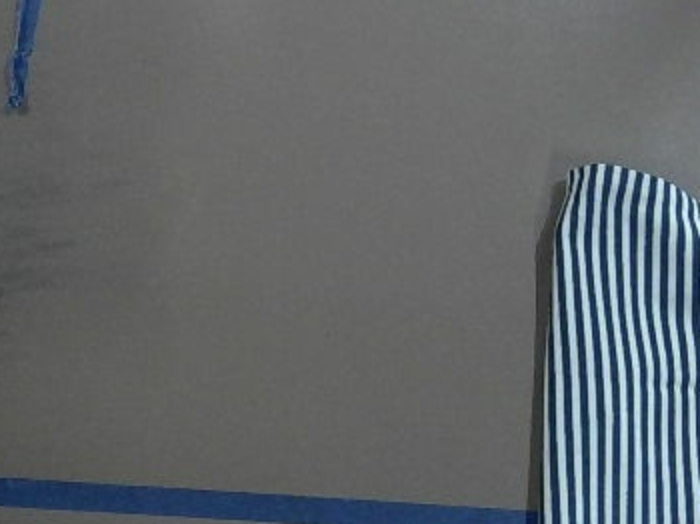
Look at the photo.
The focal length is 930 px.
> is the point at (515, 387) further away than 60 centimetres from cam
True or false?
false
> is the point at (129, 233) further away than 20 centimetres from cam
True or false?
true
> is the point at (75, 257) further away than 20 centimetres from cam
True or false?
true
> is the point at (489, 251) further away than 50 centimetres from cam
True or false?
false
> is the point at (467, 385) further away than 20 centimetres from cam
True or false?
true
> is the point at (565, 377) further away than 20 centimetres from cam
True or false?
true
